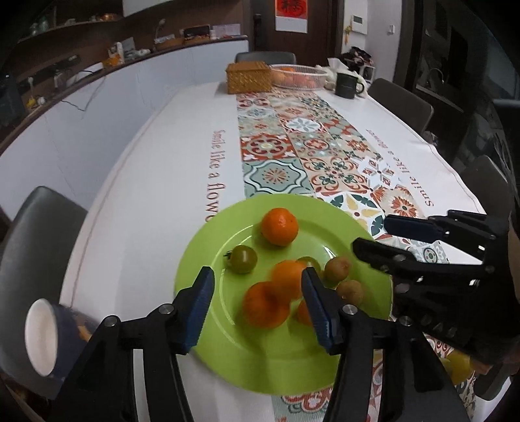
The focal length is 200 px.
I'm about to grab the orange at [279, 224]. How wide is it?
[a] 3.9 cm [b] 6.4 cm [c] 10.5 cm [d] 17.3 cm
a
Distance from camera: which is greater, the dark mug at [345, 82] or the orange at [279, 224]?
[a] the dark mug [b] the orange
a
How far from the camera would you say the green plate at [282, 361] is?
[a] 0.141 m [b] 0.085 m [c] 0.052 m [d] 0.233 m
a
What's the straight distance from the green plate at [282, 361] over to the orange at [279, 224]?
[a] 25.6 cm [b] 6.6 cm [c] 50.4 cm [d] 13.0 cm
d
